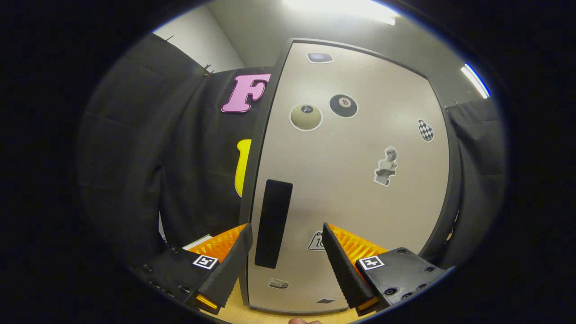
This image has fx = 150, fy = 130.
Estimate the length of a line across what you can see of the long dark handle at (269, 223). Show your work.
True span ≈ 3.2 cm
Edges: (259, 221), (285, 226)
Span in the image = √((285 − 259)² + (226 − 221)²) = 26 px
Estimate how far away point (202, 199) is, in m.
0.628
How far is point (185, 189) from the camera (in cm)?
63.2
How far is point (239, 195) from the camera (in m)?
0.633
